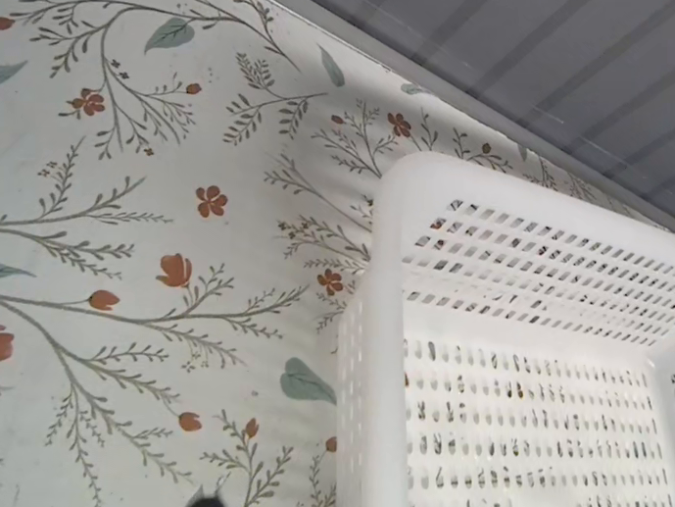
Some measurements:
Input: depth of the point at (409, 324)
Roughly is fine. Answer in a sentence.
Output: It's roughly 16 inches from the lens.
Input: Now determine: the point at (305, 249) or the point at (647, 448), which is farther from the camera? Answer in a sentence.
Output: The farther one is the point at (647, 448).
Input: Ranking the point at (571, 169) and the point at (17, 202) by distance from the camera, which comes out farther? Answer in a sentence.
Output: My answer is the point at (571, 169).
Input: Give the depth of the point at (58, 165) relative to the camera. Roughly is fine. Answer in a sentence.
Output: The camera is 13 inches from the point at (58, 165).
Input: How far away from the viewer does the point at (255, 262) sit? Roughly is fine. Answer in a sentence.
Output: The point at (255, 262) sits about 14 inches away.
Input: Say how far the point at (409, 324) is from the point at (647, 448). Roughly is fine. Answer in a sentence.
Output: It comes to 8 inches.
